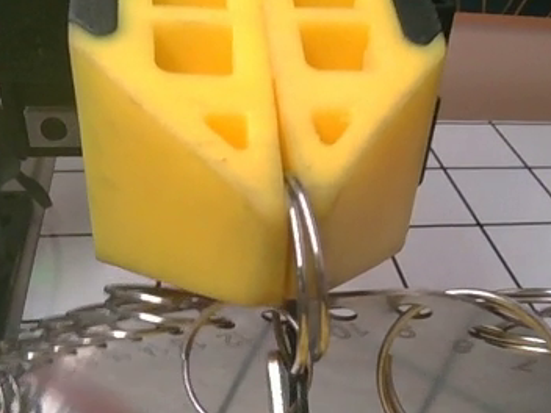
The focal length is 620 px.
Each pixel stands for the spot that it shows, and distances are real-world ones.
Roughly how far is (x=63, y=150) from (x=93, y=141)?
7.2 centimetres

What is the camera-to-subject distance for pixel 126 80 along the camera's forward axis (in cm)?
7.4

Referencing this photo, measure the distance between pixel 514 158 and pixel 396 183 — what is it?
26.26 inches

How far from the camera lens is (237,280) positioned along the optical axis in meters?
0.073

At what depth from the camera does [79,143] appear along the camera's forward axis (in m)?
0.147

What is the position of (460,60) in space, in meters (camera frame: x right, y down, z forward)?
(0.228, -0.178, 0.779)

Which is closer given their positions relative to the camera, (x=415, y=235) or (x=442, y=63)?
(x=442, y=63)

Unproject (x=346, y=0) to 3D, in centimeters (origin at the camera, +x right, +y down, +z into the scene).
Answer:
(1.1, -3.0, 9.5)

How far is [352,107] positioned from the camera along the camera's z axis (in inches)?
2.99

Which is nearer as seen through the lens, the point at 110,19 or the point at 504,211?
the point at 110,19

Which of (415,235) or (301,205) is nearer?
(301,205)

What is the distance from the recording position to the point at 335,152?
0.071m

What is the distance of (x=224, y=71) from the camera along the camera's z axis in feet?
0.279

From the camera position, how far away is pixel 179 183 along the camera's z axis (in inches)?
2.87

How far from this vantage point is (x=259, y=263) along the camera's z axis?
0.229ft

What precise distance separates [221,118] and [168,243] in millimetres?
18

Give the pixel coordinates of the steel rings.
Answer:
[456, 376]
